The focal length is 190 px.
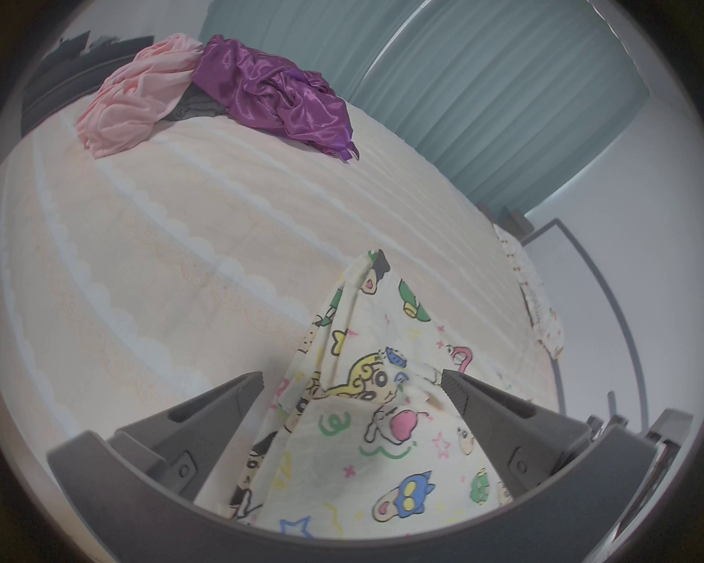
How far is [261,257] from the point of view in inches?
5.68

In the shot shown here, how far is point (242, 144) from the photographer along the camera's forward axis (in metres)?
0.199

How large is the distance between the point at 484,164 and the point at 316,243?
1602 millimetres

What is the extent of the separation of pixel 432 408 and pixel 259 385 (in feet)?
0.449

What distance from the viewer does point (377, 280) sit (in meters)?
0.152

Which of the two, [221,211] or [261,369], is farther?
[221,211]

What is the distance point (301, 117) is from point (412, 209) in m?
0.261

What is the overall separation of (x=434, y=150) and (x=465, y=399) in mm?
1551

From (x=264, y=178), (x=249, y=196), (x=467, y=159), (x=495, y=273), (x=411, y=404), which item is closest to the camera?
(x=411, y=404)

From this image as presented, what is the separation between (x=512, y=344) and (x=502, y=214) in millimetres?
1552

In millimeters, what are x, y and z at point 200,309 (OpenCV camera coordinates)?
(-96, 18, 102)

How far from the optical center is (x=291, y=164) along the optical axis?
0.228 meters

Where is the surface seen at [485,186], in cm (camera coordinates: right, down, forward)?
(106.3, -75.3, 120.2)

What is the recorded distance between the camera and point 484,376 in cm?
22.1

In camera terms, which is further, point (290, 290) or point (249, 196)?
point (249, 196)

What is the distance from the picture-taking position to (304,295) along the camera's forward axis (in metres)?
0.148

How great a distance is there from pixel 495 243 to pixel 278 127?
3.281 feet

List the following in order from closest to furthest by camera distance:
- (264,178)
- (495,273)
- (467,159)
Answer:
(264,178)
(495,273)
(467,159)

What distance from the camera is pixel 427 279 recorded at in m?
0.254

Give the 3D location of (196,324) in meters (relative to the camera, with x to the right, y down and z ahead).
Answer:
(-0.095, 0.027, 0.096)

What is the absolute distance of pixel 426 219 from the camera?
0.376m

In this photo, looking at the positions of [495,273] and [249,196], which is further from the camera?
[495,273]

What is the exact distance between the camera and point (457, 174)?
1211 mm
